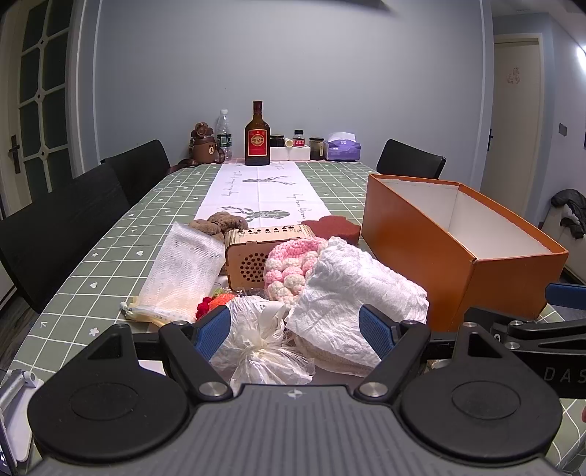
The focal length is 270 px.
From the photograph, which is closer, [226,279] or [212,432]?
[212,432]

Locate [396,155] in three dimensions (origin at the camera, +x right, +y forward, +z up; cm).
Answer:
(39.6, 97.7, 34.6)

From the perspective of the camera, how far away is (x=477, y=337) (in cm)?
7.9

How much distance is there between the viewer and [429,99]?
1.128m

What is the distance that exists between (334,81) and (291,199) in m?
0.741

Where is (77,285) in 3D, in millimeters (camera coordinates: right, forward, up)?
(-336, 322, -63)

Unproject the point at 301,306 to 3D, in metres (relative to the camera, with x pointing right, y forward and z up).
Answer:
(0.006, 0.221, -0.051)

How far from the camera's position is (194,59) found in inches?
35.86

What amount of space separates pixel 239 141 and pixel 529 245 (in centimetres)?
110.7

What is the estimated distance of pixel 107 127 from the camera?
966 mm

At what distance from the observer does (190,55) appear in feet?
2.950

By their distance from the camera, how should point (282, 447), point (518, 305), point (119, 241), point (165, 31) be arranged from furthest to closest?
point (165, 31), point (119, 241), point (518, 305), point (282, 447)

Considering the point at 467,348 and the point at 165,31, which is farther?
the point at 165,31

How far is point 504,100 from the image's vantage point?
1.809 meters

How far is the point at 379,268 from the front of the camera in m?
0.253

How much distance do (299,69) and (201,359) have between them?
1.223m

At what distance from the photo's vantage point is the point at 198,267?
1.093ft

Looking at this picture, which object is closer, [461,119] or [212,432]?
[212,432]

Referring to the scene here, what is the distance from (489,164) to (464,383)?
121.01 inches

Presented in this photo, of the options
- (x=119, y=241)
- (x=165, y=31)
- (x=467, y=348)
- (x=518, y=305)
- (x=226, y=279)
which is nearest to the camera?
(x=467, y=348)

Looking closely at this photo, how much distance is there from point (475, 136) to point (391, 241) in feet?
4.612

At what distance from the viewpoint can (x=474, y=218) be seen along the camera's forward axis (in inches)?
17.20

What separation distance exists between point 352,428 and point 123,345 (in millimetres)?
74
